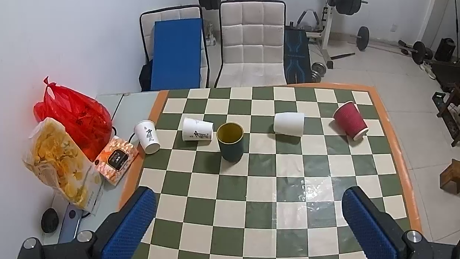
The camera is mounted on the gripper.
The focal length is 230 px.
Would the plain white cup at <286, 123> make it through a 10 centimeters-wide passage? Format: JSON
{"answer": true}
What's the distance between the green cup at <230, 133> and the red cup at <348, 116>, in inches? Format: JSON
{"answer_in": 14.2}
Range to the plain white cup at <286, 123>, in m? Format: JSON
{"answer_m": 0.656}
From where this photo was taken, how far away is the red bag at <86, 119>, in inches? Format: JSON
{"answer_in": 23.1}
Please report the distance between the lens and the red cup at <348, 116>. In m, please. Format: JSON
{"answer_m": 0.655}
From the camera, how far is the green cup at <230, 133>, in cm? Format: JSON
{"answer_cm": 60.5}
